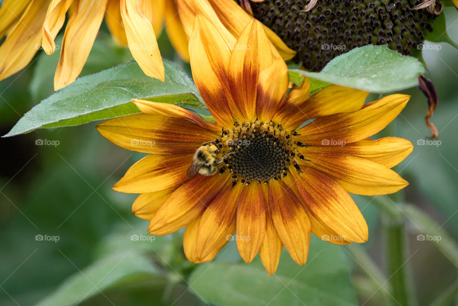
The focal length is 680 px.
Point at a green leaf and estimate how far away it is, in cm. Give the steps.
Pixel: (109, 96)
Edges: (5, 135), (191, 80)
Apparent size = sqrt((191 - 5)**2 + (135 - 80)**2) = 194 px
Actual size ~ 8.4 cm
Distance = focal length * actual size / apparent size = 680 * 8.4 / 194 = 29.4 cm
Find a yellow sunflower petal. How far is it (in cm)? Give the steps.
Pixel: (155, 134)
Edges: (97, 128), (215, 138)
Apparent size = sqrt((215 - 97)**2 + (138 - 128)**2) = 118 px
Actual size ~ 5.2 cm
Distance = focal length * actual size / apparent size = 680 * 5.2 / 118 = 30.0 cm
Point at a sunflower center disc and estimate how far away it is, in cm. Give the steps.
Pixel: (258, 157)
Edges: (227, 160), (288, 155)
Apparent size = sqrt((288 - 227)**2 + (160 - 155)**2) = 61 px
Actual size ~ 2.9 cm
Distance = focal length * actual size / apparent size = 680 * 2.9 / 61 = 32.3 cm
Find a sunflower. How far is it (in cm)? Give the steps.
Pixel: (257, 154)
Edges: (102, 135), (400, 161)
Apparent size = sqrt((400 - 102)**2 + (161 - 135)**2) = 299 px
Actual size ~ 13.5 cm
Distance = focal length * actual size / apparent size = 680 * 13.5 / 299 = 30.7 cm
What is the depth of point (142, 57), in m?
0.297
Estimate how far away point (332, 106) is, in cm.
28.3
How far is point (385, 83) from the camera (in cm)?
25.1
